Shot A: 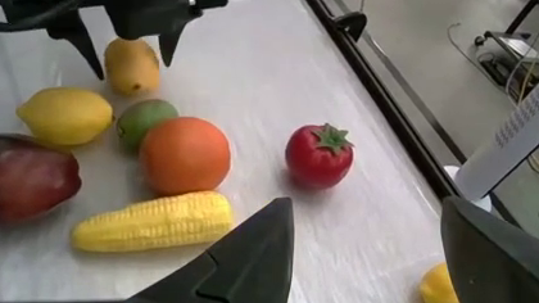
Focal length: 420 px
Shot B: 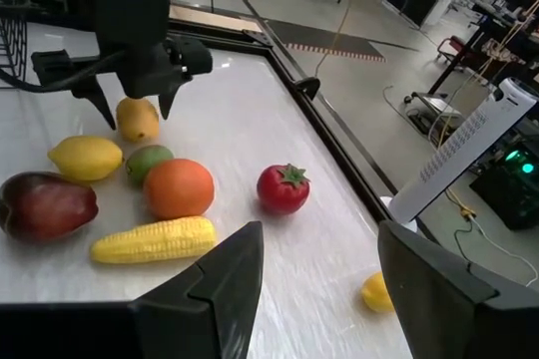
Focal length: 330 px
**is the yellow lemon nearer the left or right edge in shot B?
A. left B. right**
A

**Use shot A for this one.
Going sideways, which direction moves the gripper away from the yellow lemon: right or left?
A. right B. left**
A

